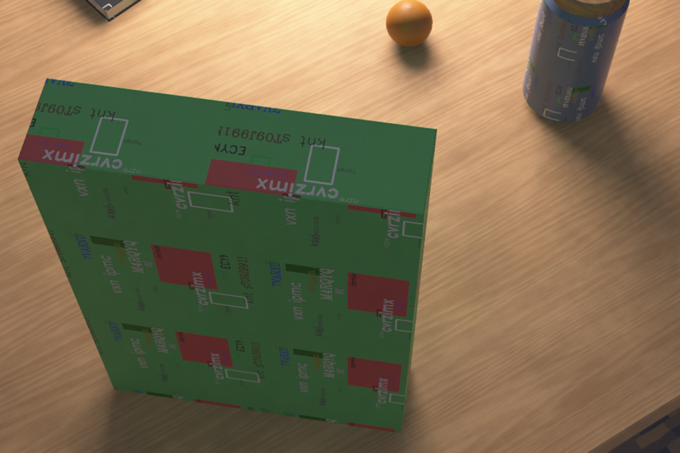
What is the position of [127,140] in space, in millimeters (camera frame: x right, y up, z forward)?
(-110, 44, 628)

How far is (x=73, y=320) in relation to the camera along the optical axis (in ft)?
2.992

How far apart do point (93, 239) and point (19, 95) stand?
14.81 inches

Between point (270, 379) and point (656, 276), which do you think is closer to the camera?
point (270, 379)

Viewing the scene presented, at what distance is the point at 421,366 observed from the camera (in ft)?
2.926

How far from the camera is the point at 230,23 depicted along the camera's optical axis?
1058 millimetres

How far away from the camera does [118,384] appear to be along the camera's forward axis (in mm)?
873

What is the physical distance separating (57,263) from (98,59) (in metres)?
0.199

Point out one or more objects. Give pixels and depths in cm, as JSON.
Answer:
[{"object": "ball", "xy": [409, 23], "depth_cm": 101.2}]

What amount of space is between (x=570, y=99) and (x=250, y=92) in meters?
0.264

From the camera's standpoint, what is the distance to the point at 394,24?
101.7cm

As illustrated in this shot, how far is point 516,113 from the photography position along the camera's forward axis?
100.7 centimetres

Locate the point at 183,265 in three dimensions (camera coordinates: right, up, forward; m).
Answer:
(-0.090, -0.023, 0.696)

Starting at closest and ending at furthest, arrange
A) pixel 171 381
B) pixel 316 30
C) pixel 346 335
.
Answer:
pixel 346 335, pixel 171 381, pixel 316 30

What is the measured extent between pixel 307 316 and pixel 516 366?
227 mm

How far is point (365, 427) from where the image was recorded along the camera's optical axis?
0.866 meters

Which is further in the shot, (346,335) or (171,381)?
(171,381)

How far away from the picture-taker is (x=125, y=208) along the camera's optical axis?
2.131 ft
